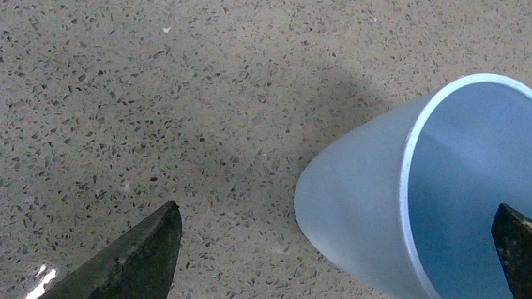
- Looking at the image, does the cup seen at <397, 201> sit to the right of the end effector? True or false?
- True
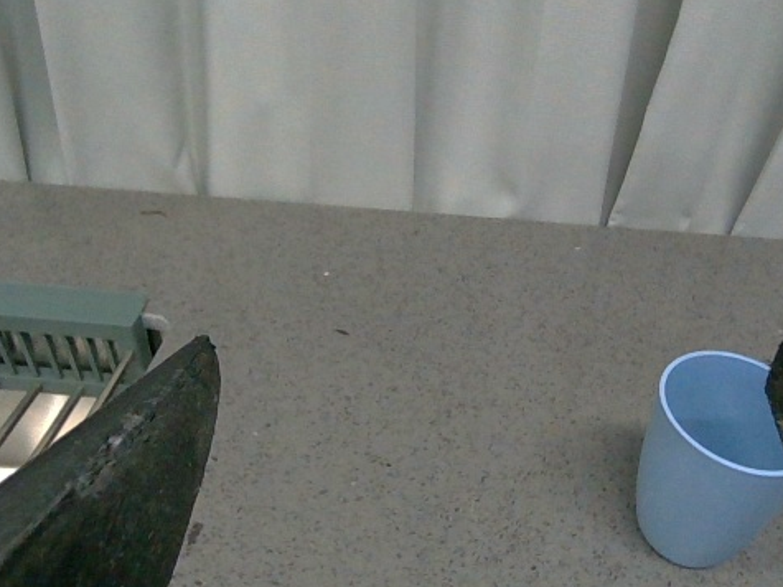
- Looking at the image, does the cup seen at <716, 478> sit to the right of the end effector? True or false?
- True
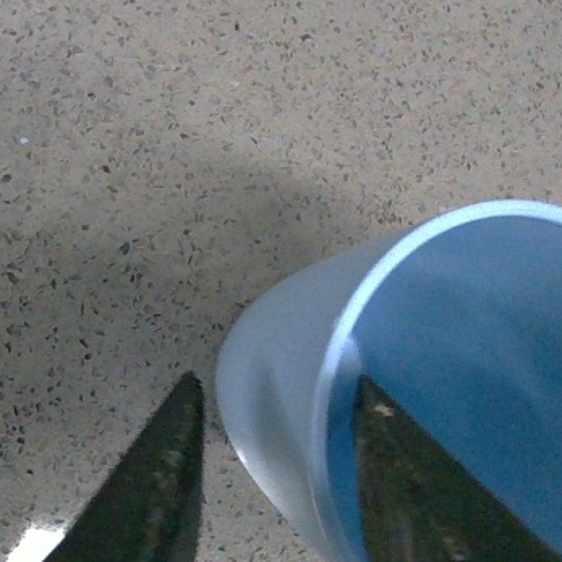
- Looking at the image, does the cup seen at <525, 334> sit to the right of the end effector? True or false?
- True
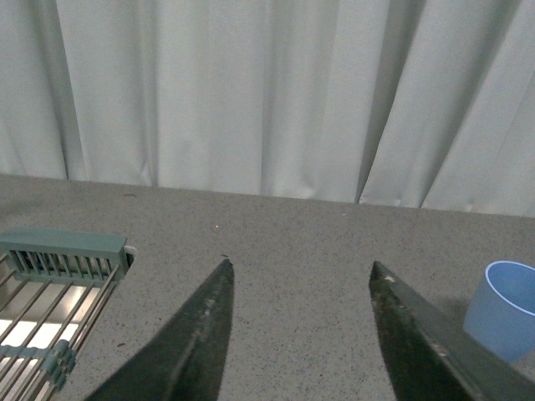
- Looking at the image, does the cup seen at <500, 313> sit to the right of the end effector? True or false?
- True
